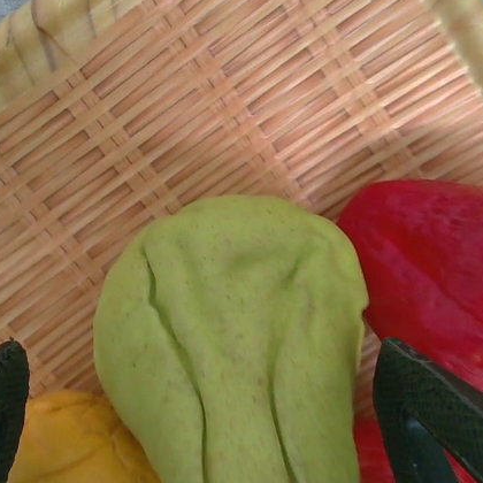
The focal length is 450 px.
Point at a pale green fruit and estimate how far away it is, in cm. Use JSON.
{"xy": [231, 334], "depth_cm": 9.4}
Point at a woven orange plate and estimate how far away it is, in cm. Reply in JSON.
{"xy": [175, 81], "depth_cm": 12.6}
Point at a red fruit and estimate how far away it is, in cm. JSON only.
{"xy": [473, 276], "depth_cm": 9.8}
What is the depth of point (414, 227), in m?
0.111
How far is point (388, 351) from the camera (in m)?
0.089
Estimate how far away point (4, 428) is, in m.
0.085
